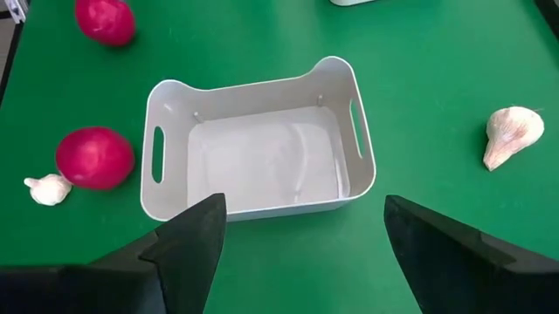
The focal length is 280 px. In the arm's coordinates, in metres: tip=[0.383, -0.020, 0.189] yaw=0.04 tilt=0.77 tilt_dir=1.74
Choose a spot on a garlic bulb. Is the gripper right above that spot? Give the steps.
Garlic bulb: at (515, 123)
Going straight down, the gripper lands at: (314, 252)
Offset right in the picture ≈ 0.199 m
Offset up in the picture ≈ 0.113 m
Picture right, in the arm's axes = (cos(yaw), sin(yaw)) = (cos(0.04), sin(0.04)) = (0.999, 0.040)
Picture up, in the arm's axes = (-sin(yaw), cos(yaw)) = (-0.040, 0.999)
Move = offset right * picture right + offset up * picture up = 0.199 * (0.999, 0.040) + 0.113 * (-0.040, 0.999) = (0.194, 0.121) m
New position = tip + move = (0.383, -0.020) + (0.194, 0.121) = (0.577, 0.101) m
Distance to move = sqrt(0.194^2 + 0.121^2) = 0.229 m
Lined up (within 0.02 m)? 0.229 >= 0.02, so no
